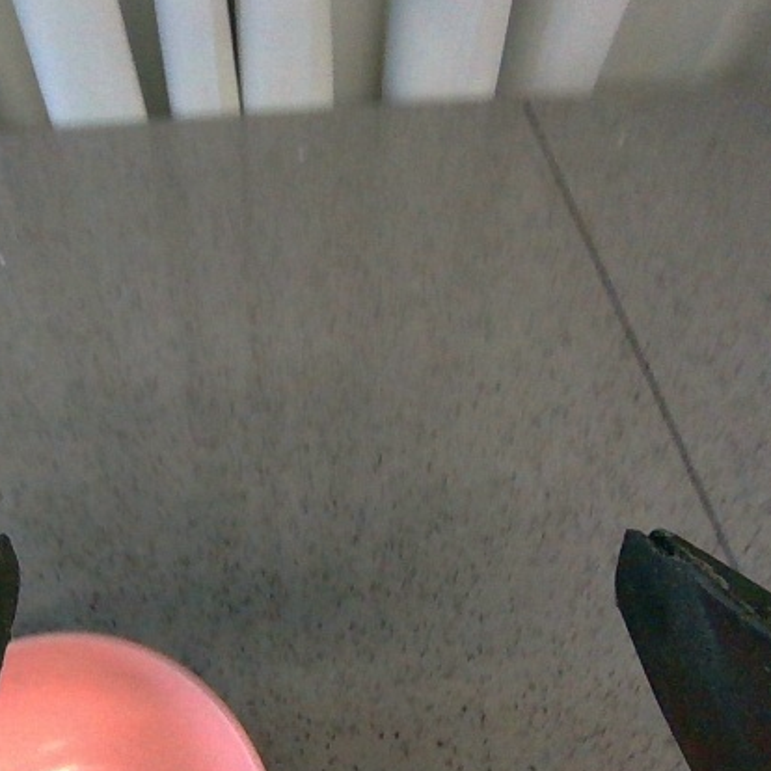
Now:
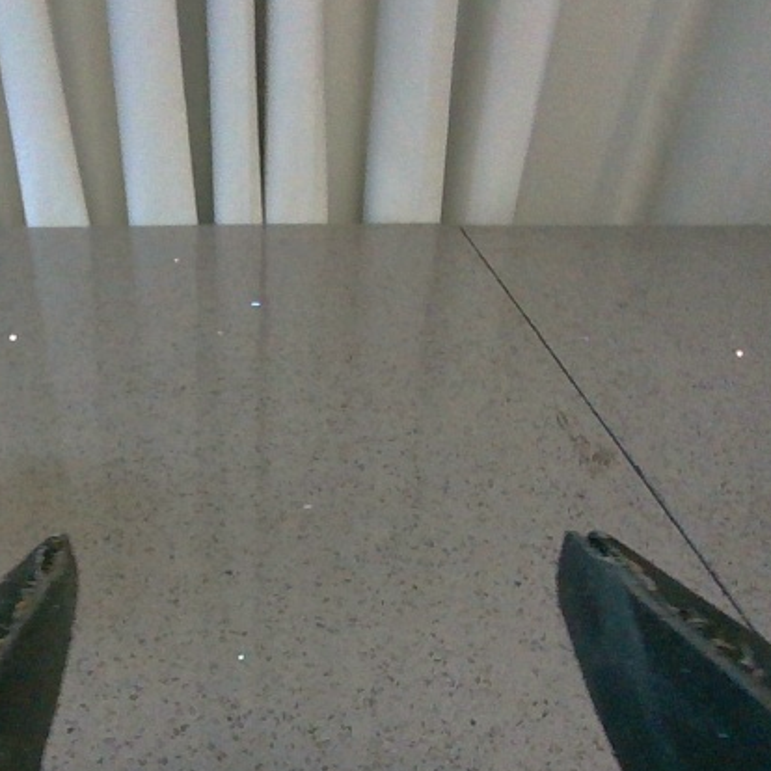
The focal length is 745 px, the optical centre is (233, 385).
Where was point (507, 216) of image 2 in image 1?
[590, 76]
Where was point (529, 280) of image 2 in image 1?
[634, 242]
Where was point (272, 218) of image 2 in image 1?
[253, 101]
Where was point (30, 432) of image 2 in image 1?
out of view
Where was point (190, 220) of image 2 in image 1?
[136, 114]
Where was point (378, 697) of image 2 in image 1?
out of view
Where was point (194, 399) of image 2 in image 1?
[156, 576]
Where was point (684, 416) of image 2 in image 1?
out of view
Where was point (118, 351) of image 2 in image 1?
[43, 455]
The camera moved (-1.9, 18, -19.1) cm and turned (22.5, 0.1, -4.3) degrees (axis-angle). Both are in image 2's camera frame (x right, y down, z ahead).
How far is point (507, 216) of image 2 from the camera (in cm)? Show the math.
Same point in image 1: (590, 76)
Lens distortion: small
Corrected for the turn = (590, 76) rotated by (-22.5, -0.1, 4.3) degrees = (573, 409)
Parallax in y = 409 - 216 = 193 px
Pixels from centre = 409 - 385 = 24 px
Depth = (focal length × move down - pixels from centre × move ahead) / parallax = (745 × 18 - 24 × (-19.1)) / 193 = (13410 - (-458.4)) / 193 = 13868.4 / 193 = 71.9 cm
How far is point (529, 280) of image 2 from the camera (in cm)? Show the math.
Same point in image 1: (634, 242)
Lens distortion: small
Corrected for the turn = (634, 242) rotated by (-22.5, -0.1, 4.3) degrees = (635, 569)
Parallax in y = 569 - 280 = 289 px
Pixels from centre = 569 - 385 = 184 px
Depth = (focal length × move down - pixels from centre × move ahead) / parallax = (745 × 18 - 184 × (-19.1)) / 289 = (13410 - (-3514.4)) / 289 = 16924.4 / 289 = 58.6 cm
